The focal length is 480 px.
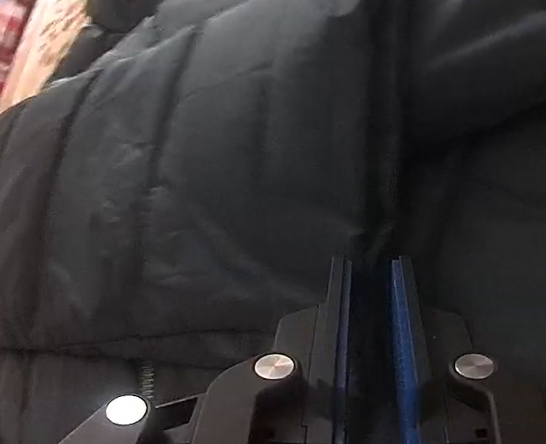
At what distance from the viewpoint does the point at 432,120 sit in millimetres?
130

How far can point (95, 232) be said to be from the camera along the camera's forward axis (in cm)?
20.2

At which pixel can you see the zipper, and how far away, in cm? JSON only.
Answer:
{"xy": [147, 377], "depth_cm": 19.8}

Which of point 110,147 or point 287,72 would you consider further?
point 110,147

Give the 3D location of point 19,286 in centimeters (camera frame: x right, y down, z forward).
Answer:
(-13.8, 3.8, 23.6)

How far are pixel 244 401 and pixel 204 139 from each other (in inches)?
4.00

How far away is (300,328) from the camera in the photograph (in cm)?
10.2

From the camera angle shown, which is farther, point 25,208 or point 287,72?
point 25,208

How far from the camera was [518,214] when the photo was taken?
11.6 cm

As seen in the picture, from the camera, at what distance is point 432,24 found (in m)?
0.13

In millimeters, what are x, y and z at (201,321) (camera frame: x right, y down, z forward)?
(-26, 36, 170)

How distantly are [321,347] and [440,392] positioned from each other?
26 millimetres

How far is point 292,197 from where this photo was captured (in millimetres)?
136

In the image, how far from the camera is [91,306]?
204 millimetres

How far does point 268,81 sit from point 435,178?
0.06 metres

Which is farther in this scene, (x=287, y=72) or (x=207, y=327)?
(x=207, y=327)

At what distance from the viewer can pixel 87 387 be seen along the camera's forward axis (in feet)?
0.69

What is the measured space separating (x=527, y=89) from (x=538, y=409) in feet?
0.29
